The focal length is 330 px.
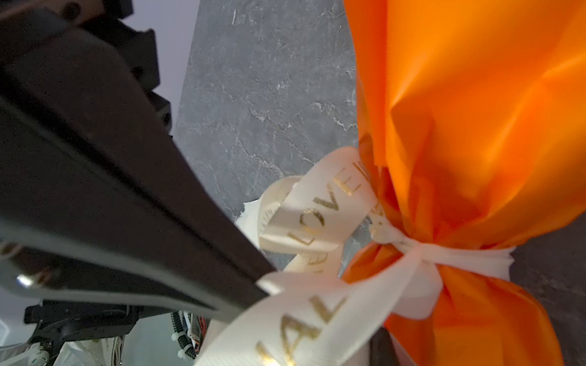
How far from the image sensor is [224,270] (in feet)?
0.295

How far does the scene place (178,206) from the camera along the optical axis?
3.50 inches

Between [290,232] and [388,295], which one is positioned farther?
[290,232]

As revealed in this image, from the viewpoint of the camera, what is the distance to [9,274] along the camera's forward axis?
0.105 metres

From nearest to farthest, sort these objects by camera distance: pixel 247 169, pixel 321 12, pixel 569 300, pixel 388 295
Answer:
pixel 388 295 < pixel 569 300 < pixel 321 12 < pixel 247 169

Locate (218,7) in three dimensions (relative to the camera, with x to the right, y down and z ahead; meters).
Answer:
(-0.095, -0.225, 0.466)

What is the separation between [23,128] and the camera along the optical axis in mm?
79

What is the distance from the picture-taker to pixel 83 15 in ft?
0.358

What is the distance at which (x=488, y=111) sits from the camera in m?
0.070

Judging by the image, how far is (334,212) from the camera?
116 millimetres

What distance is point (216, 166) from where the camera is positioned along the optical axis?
440 millimetres

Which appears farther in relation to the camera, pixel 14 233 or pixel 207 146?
pixel 207 146

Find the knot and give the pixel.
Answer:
[417, 254]

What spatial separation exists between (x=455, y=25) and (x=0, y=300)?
0.383 meters

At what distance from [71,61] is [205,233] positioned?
4.7 cm

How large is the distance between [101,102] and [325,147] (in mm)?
172

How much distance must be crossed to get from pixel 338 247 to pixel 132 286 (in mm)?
63

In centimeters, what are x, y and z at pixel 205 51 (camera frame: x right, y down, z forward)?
(-12.0, -18.1, 50.6)
